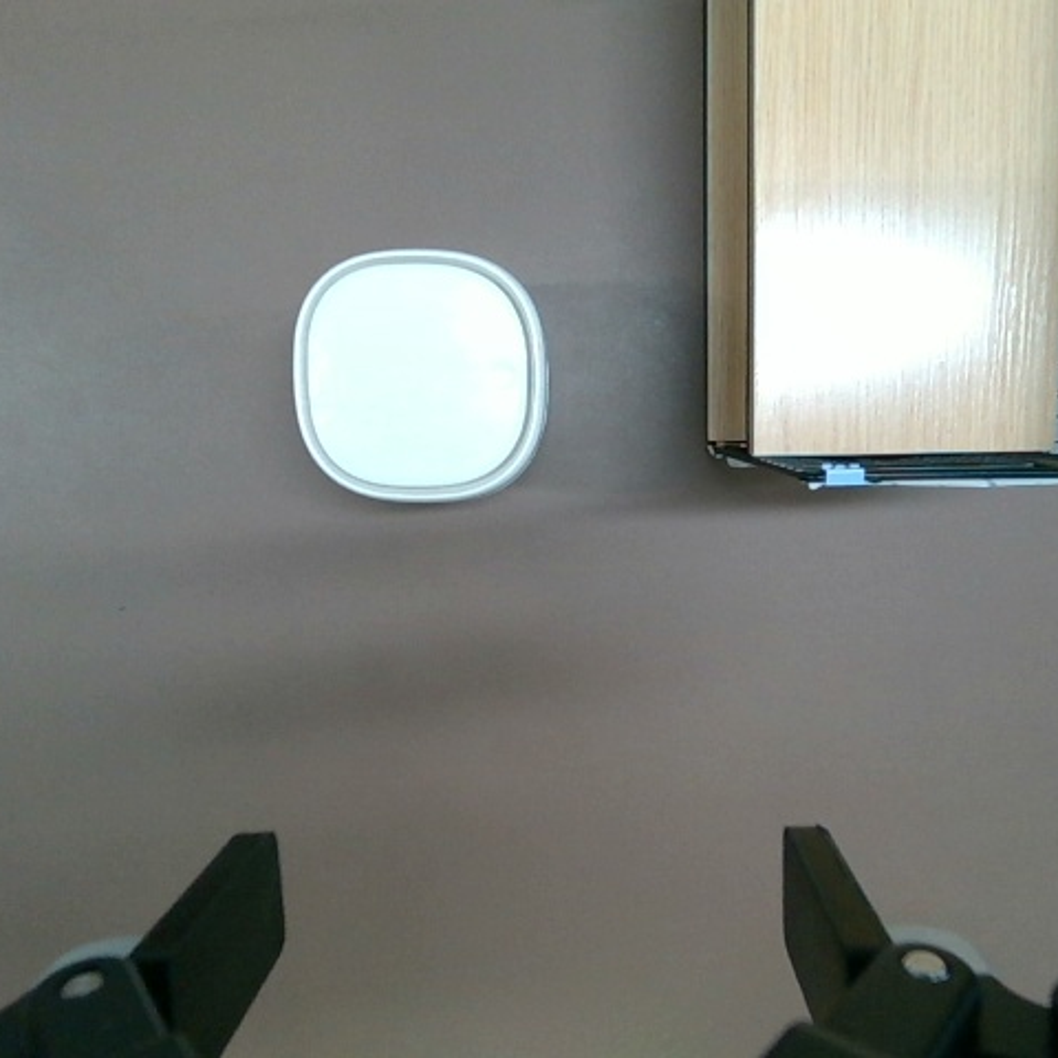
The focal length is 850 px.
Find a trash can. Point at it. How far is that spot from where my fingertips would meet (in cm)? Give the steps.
Where the fingertips would meet: pixel (540, 822), depth ≈ 15.5 cm
Trash can: pixel (419, 373), depth ≈ 44.1 cm
Forward = object depth - fingertip depth = 44.1 - 15.5 = 28.6 cm
Right of the fingertips ≈ -8.0 cm
Down from the fingertips ≈ -13.5 cm
Total distance = √(forward² + right² + down²) = √(28.6² + (-8.0)² + (-13.5)²) = 32.6 cm
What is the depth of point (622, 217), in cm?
56.5
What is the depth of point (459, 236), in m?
0.565
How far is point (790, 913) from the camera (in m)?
0.134
